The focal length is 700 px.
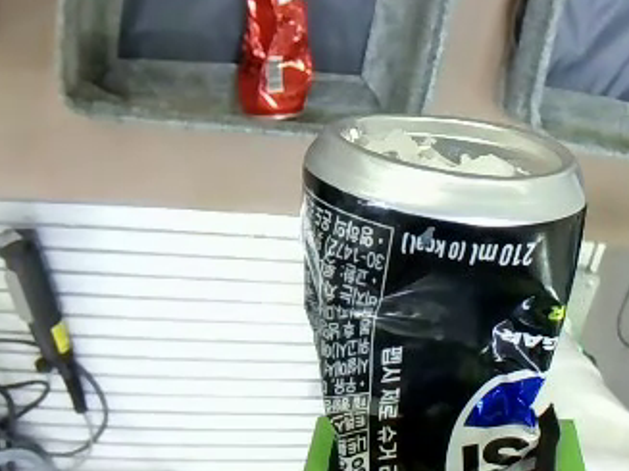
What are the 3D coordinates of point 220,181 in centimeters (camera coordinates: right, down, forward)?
(-8.5, -4.9, 62.5)

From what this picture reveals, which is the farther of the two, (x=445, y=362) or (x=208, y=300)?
(x=208, y=300)

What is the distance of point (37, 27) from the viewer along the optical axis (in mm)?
537

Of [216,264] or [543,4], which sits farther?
[216,264]

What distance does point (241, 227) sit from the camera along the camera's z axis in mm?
806

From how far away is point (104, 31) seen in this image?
0.54 metres

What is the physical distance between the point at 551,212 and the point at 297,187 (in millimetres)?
537

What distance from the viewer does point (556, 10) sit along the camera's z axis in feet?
1.69

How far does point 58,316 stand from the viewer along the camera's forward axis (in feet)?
2.63

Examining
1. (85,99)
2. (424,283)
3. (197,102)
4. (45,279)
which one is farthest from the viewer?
(45,279)

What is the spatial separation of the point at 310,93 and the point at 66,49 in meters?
0.21

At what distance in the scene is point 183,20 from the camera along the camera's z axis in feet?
1.81

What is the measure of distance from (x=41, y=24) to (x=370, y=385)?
52.3cm

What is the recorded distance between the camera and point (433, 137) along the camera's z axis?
11.9 centimetres

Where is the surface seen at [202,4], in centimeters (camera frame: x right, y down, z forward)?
(-9.4, -18.8, 54.7)

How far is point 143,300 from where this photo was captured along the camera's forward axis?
0.84 m

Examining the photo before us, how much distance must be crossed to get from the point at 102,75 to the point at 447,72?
0.30m
